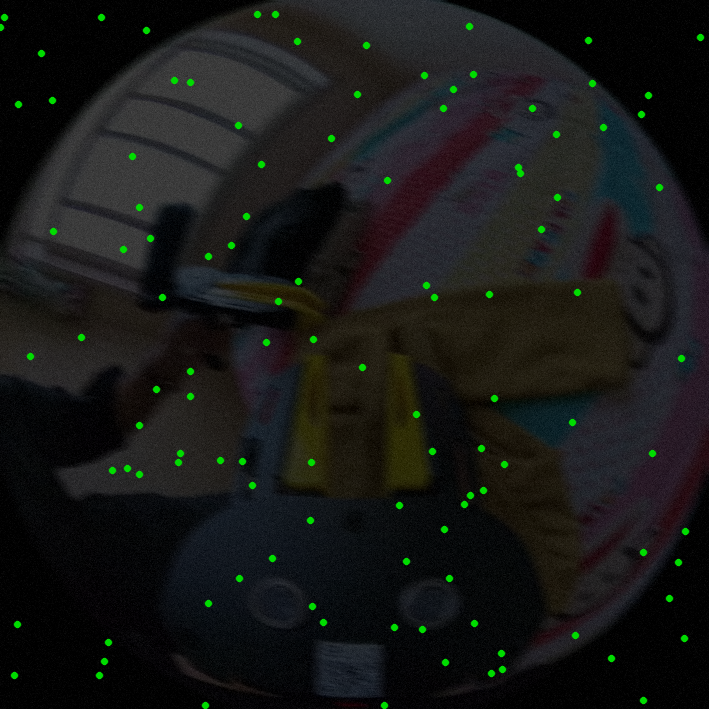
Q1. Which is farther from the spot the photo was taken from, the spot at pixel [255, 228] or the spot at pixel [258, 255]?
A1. My answer is the spot at pixel [255, 228].

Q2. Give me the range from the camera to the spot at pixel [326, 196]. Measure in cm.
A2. Approximately 30.0 centimetres.

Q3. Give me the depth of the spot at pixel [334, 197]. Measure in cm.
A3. It's roughly 30.0 centimetres from the lens.

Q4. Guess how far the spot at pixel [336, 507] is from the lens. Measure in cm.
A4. The spot at pixel [336, 507] sits about 4.7 centimetres away.

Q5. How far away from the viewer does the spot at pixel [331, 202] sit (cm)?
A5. I'd say 30.0 centimetres.

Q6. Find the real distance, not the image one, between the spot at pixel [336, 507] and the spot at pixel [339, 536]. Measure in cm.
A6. Looks like 0.8 centimetres.

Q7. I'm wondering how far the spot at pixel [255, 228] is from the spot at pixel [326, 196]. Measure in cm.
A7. The distance is about 18.4 centimetres.

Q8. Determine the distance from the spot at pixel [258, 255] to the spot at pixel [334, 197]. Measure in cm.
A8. About 17.0 centimetres.

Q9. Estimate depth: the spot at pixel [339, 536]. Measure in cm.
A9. Estimated at 4.1 centimetres.

